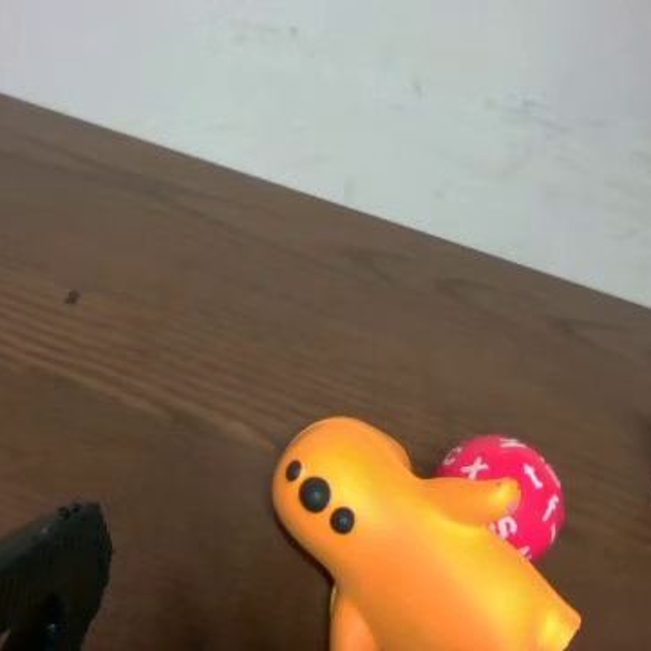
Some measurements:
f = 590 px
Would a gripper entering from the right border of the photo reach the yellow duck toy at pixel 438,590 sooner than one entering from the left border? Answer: yes
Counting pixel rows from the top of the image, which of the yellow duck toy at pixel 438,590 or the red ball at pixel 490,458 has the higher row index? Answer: the yellow duck toy
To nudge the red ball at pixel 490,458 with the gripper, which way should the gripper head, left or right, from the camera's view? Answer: right
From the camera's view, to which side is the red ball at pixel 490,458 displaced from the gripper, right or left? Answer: right
